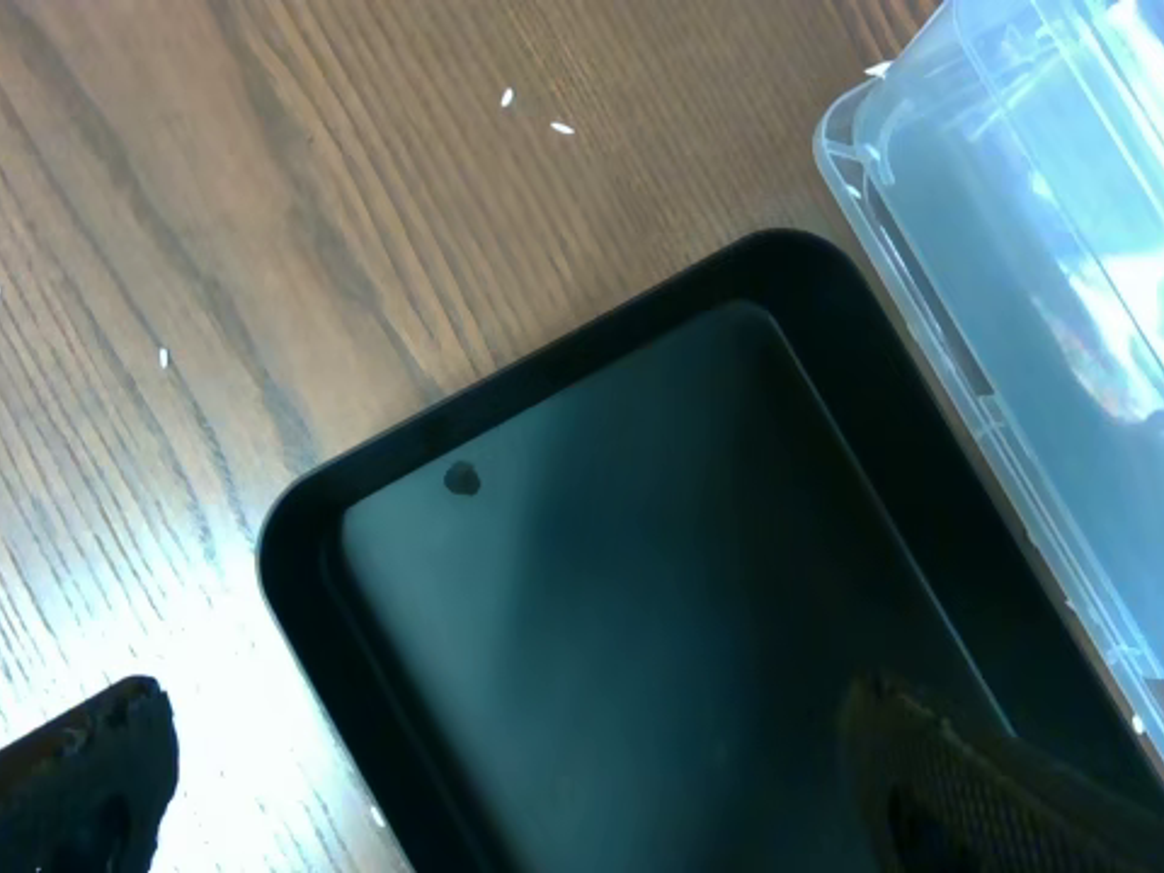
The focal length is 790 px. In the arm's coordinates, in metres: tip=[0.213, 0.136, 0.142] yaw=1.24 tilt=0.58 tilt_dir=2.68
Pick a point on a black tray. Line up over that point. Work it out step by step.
Black tray: pixel (590, 578)
Spot straight below the gripper: (457, 602)
Offset right in the picture ≈ 0.043 m
Offset up in the picture ≈ 0.007 m
Picture right, in the arm's axes = (cos(yaw), sin(yaw)) = (cos(1.24), sin(1.24)) = (0.325, 0.946)
Picture up, in the arm's axes = (-sin(yaw), cos(yaw)) = (-0.946, 0.325)
Move = offset right · picture right + offset up · picture up = 0.043 · (0.325, 0.946) + 0.007 · (-0.946, 0.325) = (0.007, 0.043) m
Goal = tip + move = (0.213, 0.136) + (0.007, 0.043) = (0.220, 0.179) m
Distance to move = √(0.007² + 0.043²) = 0.044 m
Already lined up (within 0.02 m)? 0.044 ≥ 0.02, so no
